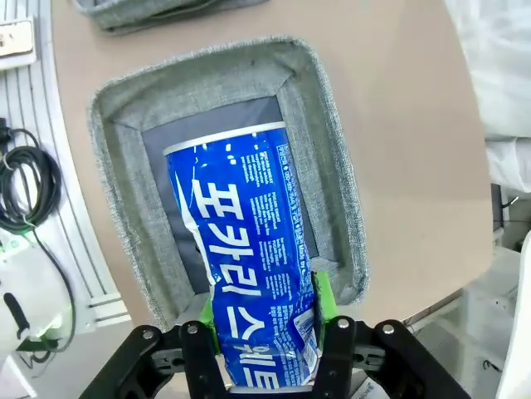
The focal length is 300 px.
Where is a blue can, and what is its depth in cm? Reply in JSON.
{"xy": [233, 179], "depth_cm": 9.6}
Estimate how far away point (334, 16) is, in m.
0.333
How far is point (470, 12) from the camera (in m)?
0.332
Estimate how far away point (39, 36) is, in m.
0.379
